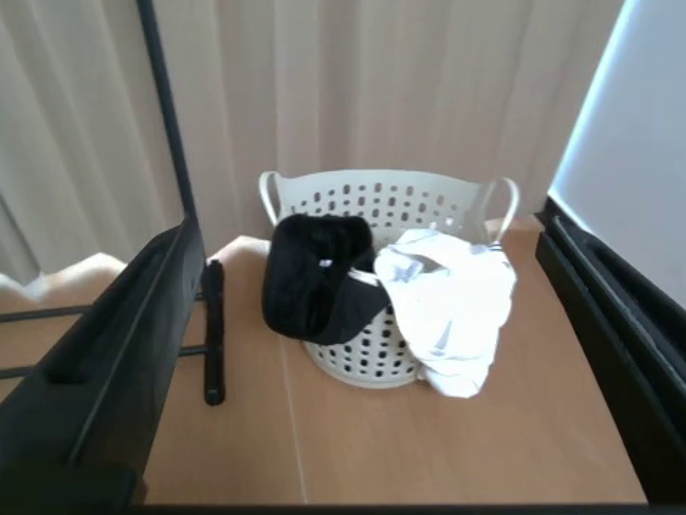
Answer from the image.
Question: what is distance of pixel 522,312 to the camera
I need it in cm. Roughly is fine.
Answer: About 115 cm.

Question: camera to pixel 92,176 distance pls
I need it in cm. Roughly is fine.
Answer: About 102 cm.

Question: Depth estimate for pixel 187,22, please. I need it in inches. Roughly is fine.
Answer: About 35 in.

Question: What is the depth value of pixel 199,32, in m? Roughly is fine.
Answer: About 0.92 m.

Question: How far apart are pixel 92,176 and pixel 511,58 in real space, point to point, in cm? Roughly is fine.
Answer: About 97 cm.

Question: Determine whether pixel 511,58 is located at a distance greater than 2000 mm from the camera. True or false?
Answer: False.

